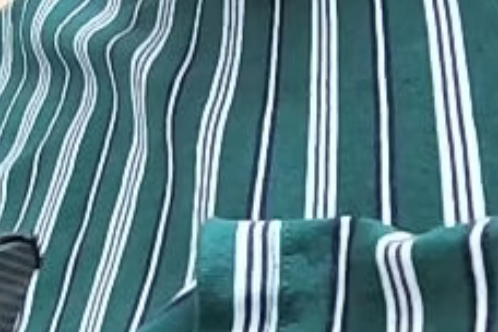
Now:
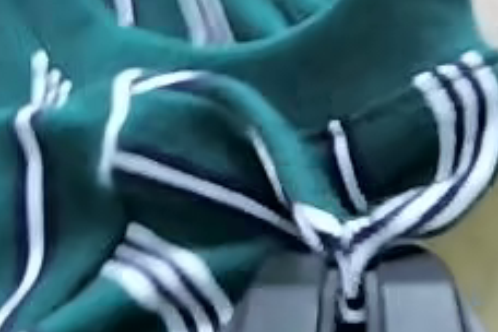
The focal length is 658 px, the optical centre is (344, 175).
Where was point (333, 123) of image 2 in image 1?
out of view
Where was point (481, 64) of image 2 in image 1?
out of view
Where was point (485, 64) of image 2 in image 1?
out of view
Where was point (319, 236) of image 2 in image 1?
out of view
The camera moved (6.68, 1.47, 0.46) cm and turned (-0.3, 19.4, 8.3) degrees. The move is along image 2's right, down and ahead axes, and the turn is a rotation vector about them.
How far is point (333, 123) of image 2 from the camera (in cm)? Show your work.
Same point in image 1: out of view, so can't triangulate
Depth ~ 10.0 cm
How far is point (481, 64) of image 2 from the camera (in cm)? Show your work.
Same point in image 1: out of view, so can't triangulate
Depth ~ 9.6 cm
